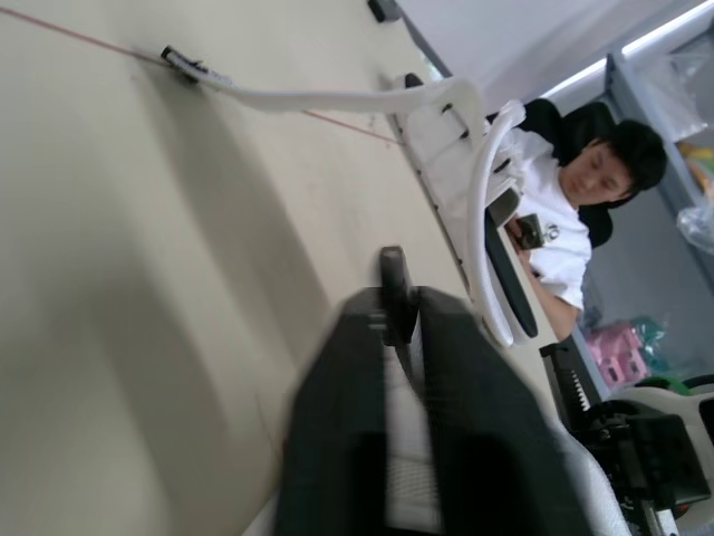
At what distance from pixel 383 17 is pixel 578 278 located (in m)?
0.947

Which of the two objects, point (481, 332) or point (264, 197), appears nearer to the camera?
point (481, 332)

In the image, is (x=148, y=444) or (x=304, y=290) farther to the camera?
(x=304, y=290)

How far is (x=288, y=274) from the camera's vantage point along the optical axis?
0.167 meters

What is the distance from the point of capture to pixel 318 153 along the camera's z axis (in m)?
0.231

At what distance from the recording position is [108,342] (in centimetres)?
9.9

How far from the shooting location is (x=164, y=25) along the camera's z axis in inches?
6.47

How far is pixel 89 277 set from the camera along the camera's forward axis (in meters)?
0.101

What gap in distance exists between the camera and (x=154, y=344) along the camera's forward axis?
0.109 metres

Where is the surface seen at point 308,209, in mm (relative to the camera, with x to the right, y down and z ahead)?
(-22, -27, 199)

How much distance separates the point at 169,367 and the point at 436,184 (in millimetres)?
305

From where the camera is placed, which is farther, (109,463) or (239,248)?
(239,248)

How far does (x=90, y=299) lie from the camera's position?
99 millimetres

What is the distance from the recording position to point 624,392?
237 mm

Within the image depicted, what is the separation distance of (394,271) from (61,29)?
11.8 cm

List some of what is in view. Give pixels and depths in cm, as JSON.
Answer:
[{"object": "person", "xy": [575, 206], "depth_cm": 119.7}]

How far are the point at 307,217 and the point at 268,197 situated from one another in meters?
0.024

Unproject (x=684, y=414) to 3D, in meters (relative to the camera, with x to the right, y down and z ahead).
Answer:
(0.148, 0.066, 0.196)
